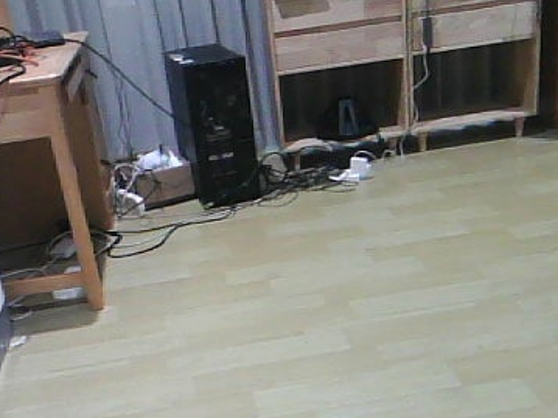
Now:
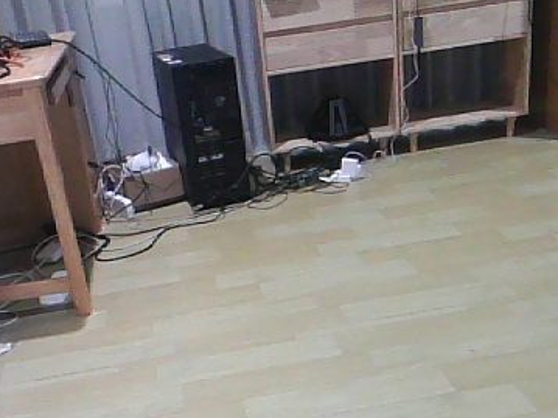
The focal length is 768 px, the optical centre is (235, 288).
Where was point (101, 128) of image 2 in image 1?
[114, 126]
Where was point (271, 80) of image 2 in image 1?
[281, 79]
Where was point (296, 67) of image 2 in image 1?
[306, 67]
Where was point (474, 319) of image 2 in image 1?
[481, 315]
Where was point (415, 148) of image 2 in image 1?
[425, 148]
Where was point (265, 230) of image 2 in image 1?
[274, 228]
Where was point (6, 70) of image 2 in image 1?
[22, 69]
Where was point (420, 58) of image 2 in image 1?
[429, 58]
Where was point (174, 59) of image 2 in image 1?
[186, 59]
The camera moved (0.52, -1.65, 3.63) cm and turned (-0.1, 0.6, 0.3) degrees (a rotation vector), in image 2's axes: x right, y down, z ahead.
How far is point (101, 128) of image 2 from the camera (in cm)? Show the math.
Match in image 1: (114, 126)
Lens distortion: small
Without the rotation = (114, 126) rotated by (0.1, -0.6, -0.3) degrees = (105, 125)
Disparity in x = 105 - 101 = 4 px, too small to triangulate
Depth ≈ 346.4 cm
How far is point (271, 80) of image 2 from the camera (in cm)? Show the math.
Match in image 1: (281, 79)
Lens distortion: small
Without the rotation = (281, 79) rotated by (0.1, -0.6, -0.3) degrees = (272, 77)
Disparity in y = 77 - 80 = -3 px, too small to triangulate
Depth ≈ 349.8 cm
